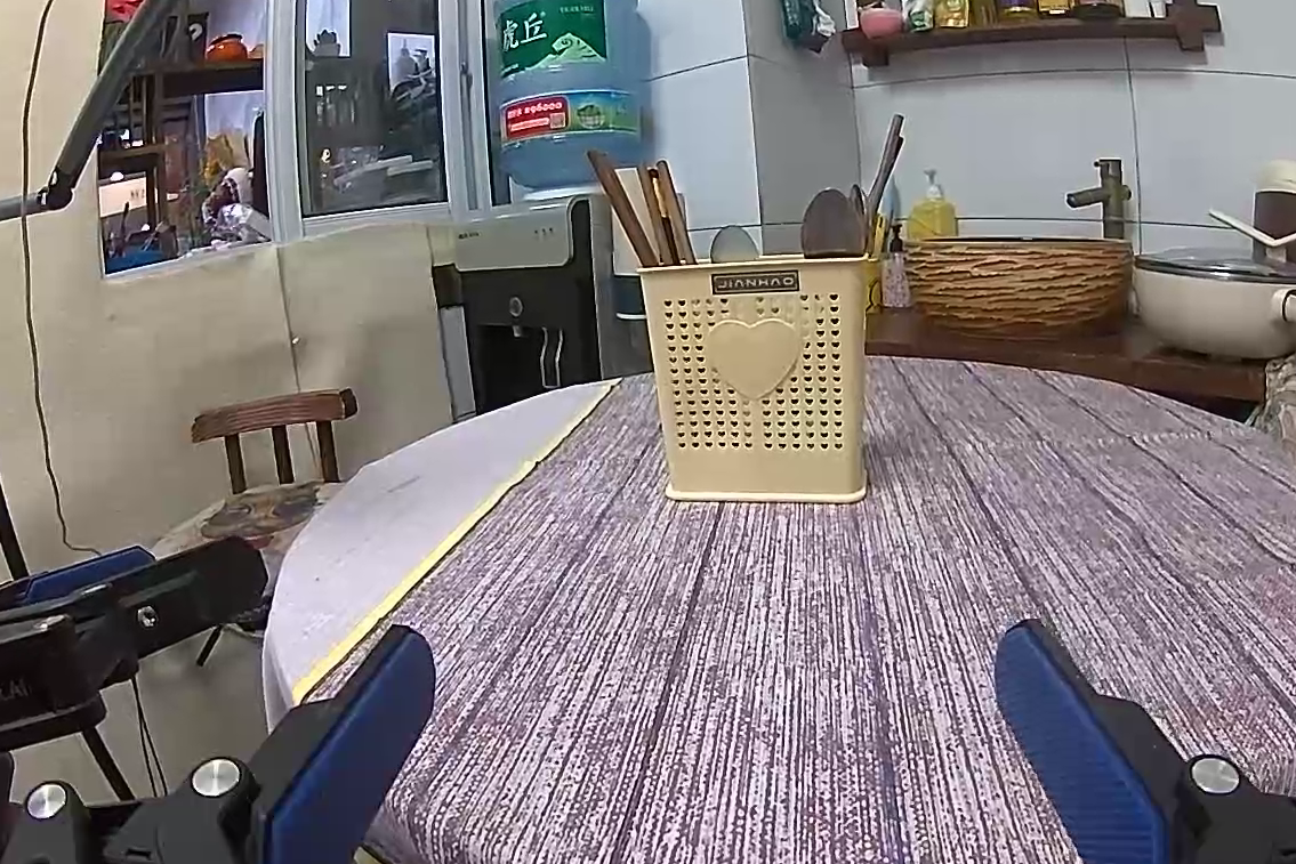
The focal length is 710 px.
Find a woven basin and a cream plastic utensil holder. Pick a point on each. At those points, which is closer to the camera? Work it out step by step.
Woven basin: pixel (1000, 287), depth ≈ 91.3 cm
Cream plastic utensil holder: pixel (759, 348), depth ≈ 42.8 cm
Compare the depths: 42.8 < 91.3
Answer: cream plastic utensil holder
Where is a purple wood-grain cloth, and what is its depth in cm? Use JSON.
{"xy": [734, 822], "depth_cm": 19.9}
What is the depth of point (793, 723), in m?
0.245
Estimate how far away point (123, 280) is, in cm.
74.3
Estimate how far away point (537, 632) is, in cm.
31.9
